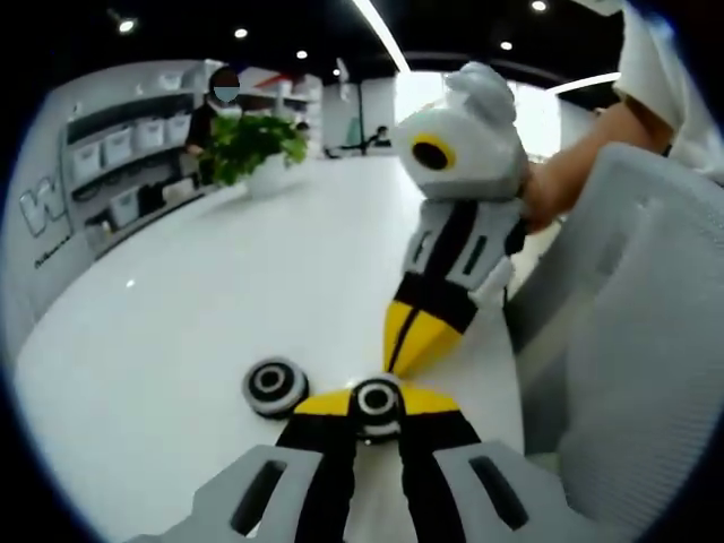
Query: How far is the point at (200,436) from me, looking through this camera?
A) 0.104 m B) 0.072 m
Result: A
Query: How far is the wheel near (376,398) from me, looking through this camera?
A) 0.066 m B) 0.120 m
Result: B
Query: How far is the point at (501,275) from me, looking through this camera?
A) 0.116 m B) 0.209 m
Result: A
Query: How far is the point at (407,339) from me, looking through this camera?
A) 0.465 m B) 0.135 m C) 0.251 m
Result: B
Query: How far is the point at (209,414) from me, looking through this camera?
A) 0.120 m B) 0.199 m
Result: A
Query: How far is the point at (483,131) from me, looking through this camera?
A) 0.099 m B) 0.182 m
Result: A
